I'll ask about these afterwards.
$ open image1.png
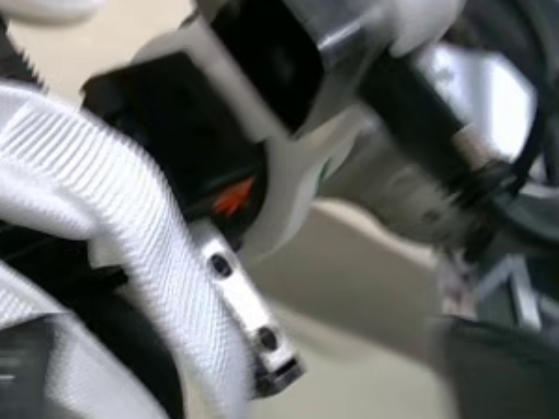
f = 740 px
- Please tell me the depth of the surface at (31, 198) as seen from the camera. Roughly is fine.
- About 0.09 m.
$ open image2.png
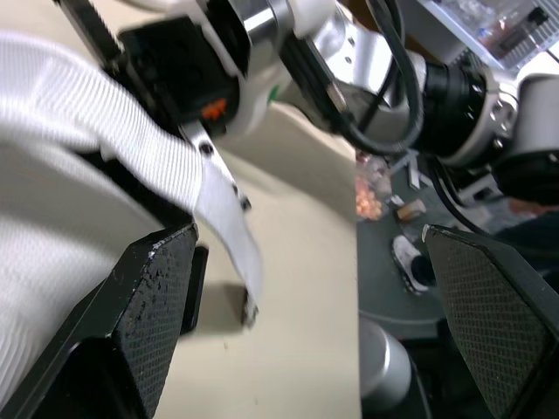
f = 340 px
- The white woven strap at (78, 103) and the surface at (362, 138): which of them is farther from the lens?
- The more distant is the surface at (362, 138).
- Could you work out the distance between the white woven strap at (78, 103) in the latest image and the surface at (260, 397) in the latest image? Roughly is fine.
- They're about 0.14 m apart.
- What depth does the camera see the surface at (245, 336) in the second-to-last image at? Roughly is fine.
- The camera is 0.16 m from the surface at (245, 336) in the second-to-last image.
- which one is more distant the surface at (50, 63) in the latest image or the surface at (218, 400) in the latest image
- The surface at (218, 400) in the latest image, it's more distant.
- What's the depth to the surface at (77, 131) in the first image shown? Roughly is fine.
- Somewhere near 0.09 m.
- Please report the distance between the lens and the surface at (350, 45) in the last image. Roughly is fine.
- I'd estimate 0.21 m.
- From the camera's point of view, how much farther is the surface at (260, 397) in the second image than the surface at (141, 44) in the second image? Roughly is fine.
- About 0.04 m further away.
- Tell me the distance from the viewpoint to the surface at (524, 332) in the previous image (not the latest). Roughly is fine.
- 0.09 m or so.
